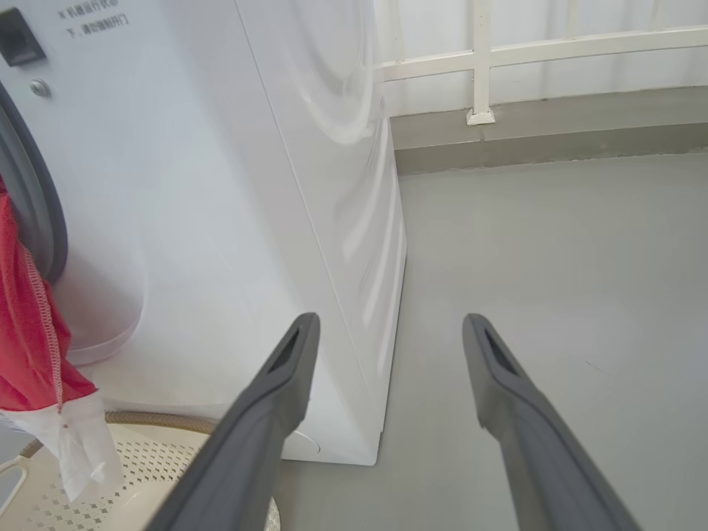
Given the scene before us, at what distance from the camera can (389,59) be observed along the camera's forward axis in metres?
0.915

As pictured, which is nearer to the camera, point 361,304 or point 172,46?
point 172,46

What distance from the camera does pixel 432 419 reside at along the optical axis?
0.461m

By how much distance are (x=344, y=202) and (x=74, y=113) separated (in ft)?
0.633

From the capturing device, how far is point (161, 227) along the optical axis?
208mm

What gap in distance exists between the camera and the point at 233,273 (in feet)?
0.732

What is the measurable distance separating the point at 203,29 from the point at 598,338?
567 millimetres

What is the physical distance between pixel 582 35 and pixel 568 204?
1.518ft

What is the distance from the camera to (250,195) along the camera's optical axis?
7.27 inches

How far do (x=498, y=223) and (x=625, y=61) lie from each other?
62.5 centimetres

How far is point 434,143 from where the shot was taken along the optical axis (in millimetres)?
909

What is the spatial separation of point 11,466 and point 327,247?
0.424 metres

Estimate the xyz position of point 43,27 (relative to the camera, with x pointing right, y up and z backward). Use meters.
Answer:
(-0.124, 0.095, -0.144)

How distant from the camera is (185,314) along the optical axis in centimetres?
26.2

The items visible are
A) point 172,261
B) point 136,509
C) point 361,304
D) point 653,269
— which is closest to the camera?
point 172,261

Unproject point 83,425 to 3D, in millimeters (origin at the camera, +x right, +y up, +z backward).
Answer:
(-217, -129, -297)

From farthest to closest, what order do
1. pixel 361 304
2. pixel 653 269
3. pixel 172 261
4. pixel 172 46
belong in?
pixel 653 269, pixel 361 304, pixel 172 261, pixel 172 46

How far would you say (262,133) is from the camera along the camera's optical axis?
19.2 centimetres

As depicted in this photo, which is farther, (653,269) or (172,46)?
(653,269)

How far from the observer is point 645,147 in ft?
2.570

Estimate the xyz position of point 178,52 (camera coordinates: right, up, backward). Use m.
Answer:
(-0.068, 0.083, -0.142)

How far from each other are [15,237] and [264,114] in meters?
0.205

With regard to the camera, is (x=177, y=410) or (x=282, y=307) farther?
(x=177, y=410)
